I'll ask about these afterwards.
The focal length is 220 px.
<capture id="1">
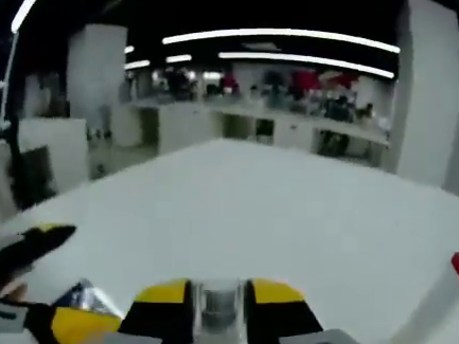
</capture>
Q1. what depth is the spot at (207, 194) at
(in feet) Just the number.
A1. 1.6

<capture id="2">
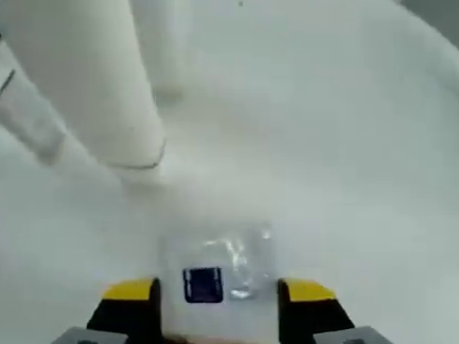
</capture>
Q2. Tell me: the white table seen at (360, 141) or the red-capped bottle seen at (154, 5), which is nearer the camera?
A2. red-capped bottle

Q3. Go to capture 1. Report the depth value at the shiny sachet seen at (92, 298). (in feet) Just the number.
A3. 0.6

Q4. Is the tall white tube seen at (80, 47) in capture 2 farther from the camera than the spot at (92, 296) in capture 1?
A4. No.

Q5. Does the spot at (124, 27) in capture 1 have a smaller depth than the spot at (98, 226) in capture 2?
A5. No.

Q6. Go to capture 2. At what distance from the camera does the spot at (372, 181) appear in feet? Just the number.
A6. 0.5

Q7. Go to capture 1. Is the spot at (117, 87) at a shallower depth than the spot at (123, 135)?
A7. No.

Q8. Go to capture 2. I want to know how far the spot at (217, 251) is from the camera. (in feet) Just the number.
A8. 0.4

